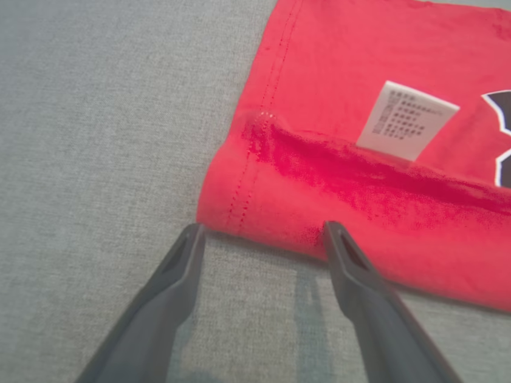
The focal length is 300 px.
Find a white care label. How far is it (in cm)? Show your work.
Location: (407, 121)
Edges: (371, 111), (434, 137)
Span in pixels = sqrt((434 - 371)^2 + (137 - 111)^2) = 68 px
Actual span ≈ 2.7 cm
Distance from the camera = focal length * actual span / span in pixels = 300 * 2.7 / 68 = 11.9 cm
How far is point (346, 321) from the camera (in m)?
0.121
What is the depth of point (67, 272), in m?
0.121
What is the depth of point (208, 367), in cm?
11.1
